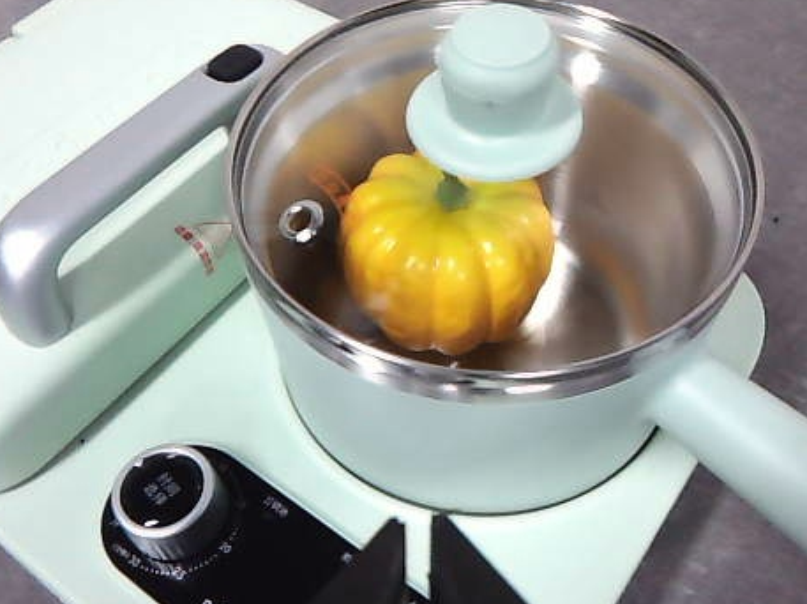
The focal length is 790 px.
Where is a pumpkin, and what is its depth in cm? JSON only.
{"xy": [445, 251], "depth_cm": 27.3}
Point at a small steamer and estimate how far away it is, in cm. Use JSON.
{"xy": [543, 408], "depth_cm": 21.0}
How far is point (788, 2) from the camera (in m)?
0.517
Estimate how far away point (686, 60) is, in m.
0.256
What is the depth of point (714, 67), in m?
0.483
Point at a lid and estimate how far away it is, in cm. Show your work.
Position in the image: (495, 128)
Opposite edges: (232, 196), (760, 196)
Span in pixels = 760 - 232 = 528 px
Physical span ≈ 15.3 cm
Distance = focal length · physical span / span in pixels = 790 · 15.3 / 528 = 22.9 cm
